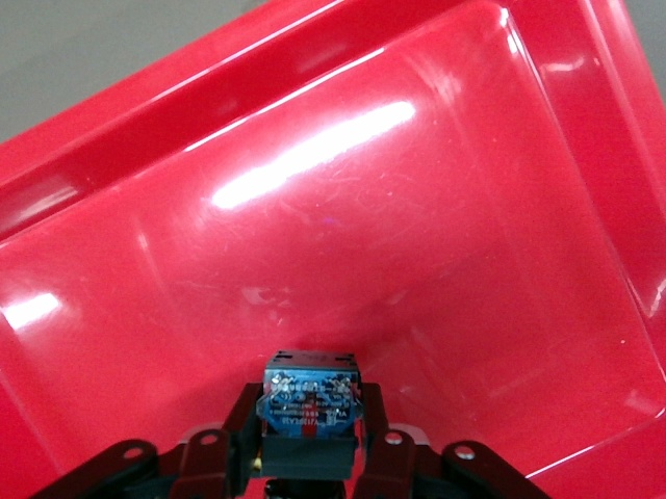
Measured from the camera, point (228, 250) is 7.3 inches away.
Point (511, 444) appears at a camera distance of 7.7 inches.
The distance from the camera to point (239, 59) is 6.1 inches.
Measured from the camera, point (163, 351) sits behind point (603, 38) by 1.5 inches.
The camera is separated from point (171, 127) by 6.7 inches.
Point (239, 59) and point (228, 250) sit about 3.2 inches from each other.
Seen from the camera, point (581, 426) lies at a depth of 7.7 inches.
